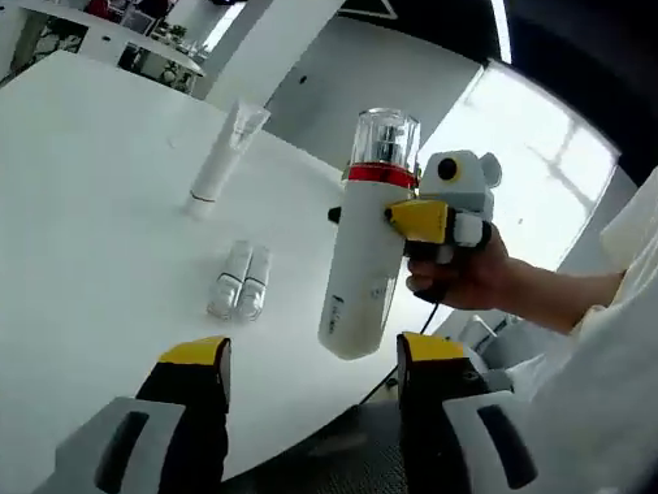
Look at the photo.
Question: How much is the width of the tall white tube at <384, 154>? Use a full sentence.
Answer: From the image, the width of the tall white tube at <384, 154> is estimated at 4.2 cm.

